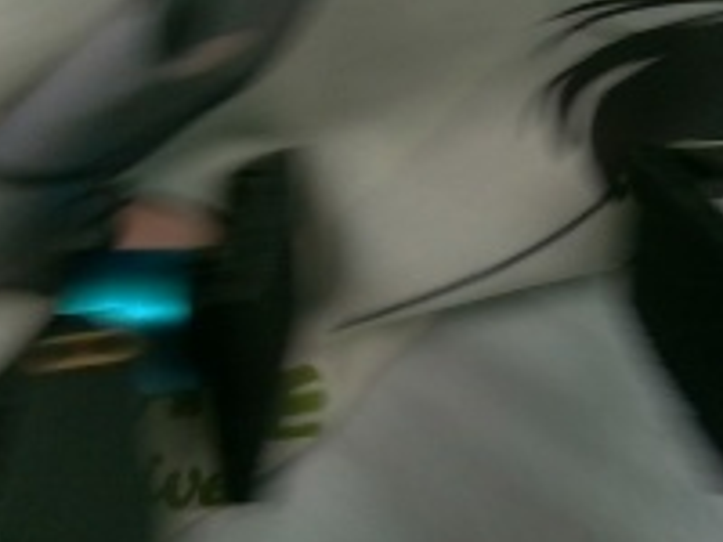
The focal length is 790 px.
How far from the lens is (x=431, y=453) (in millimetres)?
113

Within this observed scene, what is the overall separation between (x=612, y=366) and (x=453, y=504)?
0.097 ft

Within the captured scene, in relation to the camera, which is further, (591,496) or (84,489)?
(591,496)

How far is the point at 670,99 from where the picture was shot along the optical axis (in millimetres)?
103

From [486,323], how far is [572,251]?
17 millimetres

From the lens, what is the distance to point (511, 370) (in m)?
0.115

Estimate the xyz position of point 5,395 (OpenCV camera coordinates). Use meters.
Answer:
(-0.029, 0.010, 0.065)

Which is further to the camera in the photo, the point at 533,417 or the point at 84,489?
the point at 533,417

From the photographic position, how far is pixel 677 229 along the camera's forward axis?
8.2cm

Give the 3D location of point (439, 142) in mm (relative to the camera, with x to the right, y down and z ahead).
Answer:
(12, -19, 115)

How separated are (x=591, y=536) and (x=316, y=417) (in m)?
0.042

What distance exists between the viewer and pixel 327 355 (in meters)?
0.122

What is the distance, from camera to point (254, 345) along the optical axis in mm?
76

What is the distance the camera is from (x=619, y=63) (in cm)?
10.8

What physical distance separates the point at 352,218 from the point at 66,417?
0.055 m

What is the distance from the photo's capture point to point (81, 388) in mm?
66

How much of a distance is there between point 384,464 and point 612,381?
0.113 feet

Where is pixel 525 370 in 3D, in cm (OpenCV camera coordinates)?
(2.4, 1.4, 11.5)

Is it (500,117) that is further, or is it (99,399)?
(500,117)

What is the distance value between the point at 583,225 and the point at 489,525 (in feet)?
0.138

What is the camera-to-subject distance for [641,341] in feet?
0.362
